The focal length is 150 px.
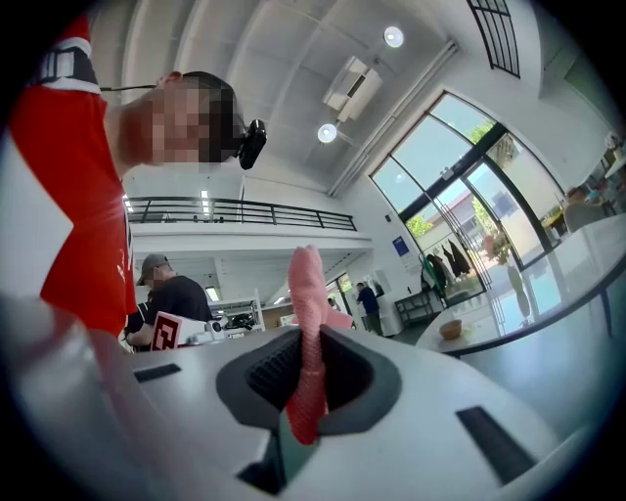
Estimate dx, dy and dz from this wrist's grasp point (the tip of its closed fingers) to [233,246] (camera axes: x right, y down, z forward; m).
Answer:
(-1.350, -0.149, 2.183)

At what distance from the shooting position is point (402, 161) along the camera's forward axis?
3.563 m

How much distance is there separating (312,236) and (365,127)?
4134 mm

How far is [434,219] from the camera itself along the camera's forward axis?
2965mm

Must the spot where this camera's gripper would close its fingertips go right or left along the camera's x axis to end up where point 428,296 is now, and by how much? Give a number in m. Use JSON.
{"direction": "right", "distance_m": 2.656}

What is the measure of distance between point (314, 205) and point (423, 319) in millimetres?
4255

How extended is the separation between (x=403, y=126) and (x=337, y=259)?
4.563m

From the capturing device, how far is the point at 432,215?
3.006m

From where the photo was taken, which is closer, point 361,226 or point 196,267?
point 196,267

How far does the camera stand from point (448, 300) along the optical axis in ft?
8.702

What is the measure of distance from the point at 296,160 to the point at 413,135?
384.0cm

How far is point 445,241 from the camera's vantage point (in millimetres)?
2670

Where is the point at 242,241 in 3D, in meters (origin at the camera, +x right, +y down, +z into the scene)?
(-1.258, -0.185, 2.416)

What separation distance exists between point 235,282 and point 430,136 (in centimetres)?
681.4

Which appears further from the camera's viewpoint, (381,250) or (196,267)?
(381,250)

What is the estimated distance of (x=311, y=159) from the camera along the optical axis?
4826mm

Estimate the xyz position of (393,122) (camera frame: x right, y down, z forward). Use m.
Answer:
(2.297, -3.744, 3.163)

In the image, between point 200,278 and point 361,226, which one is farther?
point 361,226

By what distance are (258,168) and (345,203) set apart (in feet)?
10.476

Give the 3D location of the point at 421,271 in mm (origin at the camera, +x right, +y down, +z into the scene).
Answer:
(2512, 464, 3028)

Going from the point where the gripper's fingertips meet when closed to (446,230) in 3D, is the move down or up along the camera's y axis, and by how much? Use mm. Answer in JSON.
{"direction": "up", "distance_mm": 551}

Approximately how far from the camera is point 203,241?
2.088 metres

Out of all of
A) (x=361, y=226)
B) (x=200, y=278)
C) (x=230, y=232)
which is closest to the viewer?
(x=230, y=232)

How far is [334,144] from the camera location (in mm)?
4483

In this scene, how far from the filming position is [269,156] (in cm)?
426.5

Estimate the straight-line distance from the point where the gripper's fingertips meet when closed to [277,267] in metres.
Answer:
3.944

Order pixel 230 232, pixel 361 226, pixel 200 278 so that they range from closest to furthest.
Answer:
1. pixel 230 232
2. pixel 200 278
3. pixel 361 226
